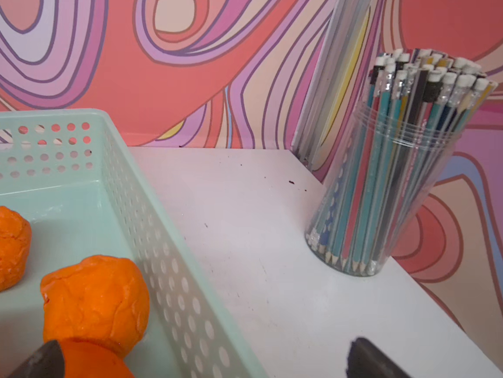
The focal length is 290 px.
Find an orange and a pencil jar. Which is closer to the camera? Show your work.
Orange: at (96, 296), depth ≈ 17.7 cm
Pencil jar: at (391, 159), depth ≈ 23.9 cm
Compare the depths: 17.7 < 23.9
Closer: orange
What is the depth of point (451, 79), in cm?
20.2
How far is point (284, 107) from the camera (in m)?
0.53
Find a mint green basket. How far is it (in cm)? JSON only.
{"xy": [58, 169], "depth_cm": 33.3}
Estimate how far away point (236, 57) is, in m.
0.46
